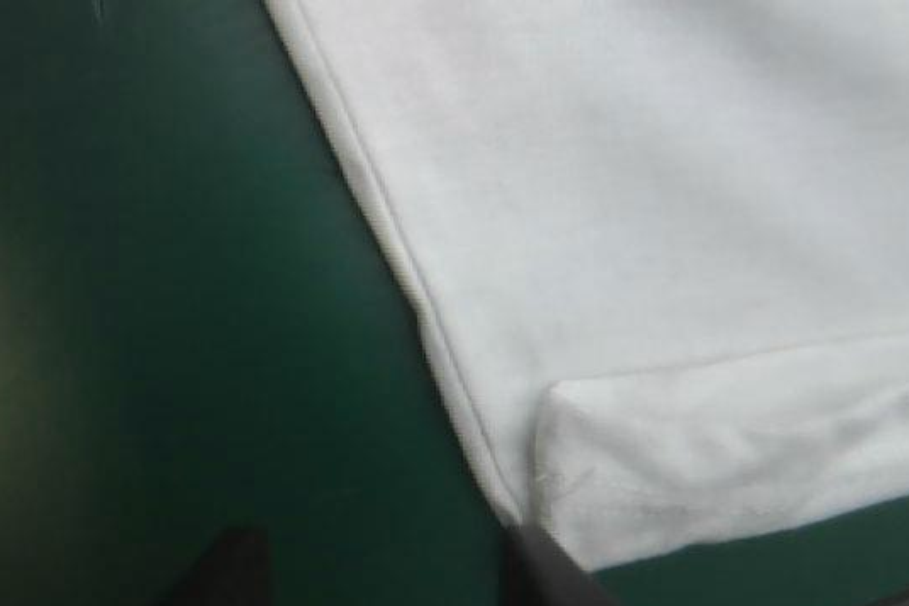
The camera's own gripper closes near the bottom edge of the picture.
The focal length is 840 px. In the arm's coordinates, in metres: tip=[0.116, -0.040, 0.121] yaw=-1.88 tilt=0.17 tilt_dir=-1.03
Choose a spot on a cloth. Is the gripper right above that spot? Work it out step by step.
Cloth: at (648, 211)
Spot straight below the gripper: (364, 475)
Gap right in the image ≈ 0.057 m
Gap up in the image ≈ 0.048 m
Image right, in the arm's axes = (cos(yaw), sin(yaw)) = (cos(-1.88), sin(-1.88)) = (-0.304, -0.953)
Image up, in the arm's axes = (-sin(yaw), cos(yaw)) = (0.953, -0.304)
Move = gap right × image right + gap up × image up = 0.057 × (-0.304, -0.953) + 0.048 × (0.953, -0.304) = (0.028, -0.069) m
New position = tip + move = (0.116, -0.040) + (0.028, -0.069) = (0.144, -0.109) m
Distance to move = √(0.028² + (-0.069)²) = 0.074 m
Lined up (within 0.02 m)? 0.074 ≥ 0.02, so no
